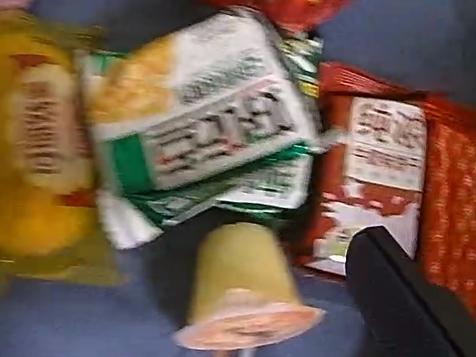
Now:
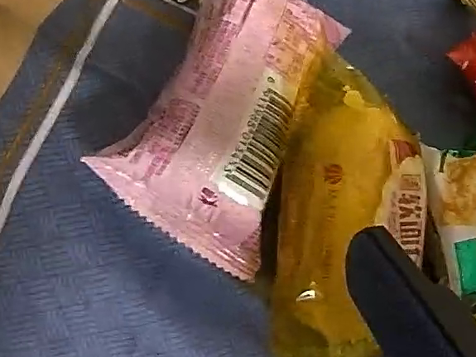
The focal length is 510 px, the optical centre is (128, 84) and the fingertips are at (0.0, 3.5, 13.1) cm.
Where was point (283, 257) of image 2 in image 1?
out of view
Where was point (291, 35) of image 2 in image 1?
out of view
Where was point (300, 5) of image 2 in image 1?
out of view
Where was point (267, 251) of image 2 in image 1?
out of view
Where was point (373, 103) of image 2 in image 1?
[10, 30]
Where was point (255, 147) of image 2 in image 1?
out of view
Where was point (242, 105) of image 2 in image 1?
out of view
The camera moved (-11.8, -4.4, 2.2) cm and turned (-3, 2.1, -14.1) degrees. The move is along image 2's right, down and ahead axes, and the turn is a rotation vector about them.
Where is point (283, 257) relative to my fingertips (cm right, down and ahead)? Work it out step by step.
In image 1: out of view, so can't triangulate
Estimated depth ≈ 13.8 cm
Right of the camera ≈ 4.5 cm
Down from the camera ≈ 5.0 cm
Offset = (right, down, depth) - fingertips = (4.5, 5.0, 13.8) - (0.0, 3.5, 13.1) = (4.5, 1.5, 0.7) cm
If I closed now, would that point be between the fingertips? maybe
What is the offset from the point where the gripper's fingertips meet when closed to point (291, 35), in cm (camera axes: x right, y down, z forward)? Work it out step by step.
In image 1: out of view, so can't triangulate
Estimated depth ≈ 16.2 cm
Right of the camera ≈ 5.4 cm
Down from the camera ≈ -1.6 cm
Offset = (right, down, depth) - fingertips = (5.4, -1.6, 16.2) - (0.0, 3.5, 13.1) = (5.4, -5.1, 3.1) cm
If I closed now, would that point be between the fingertips? no
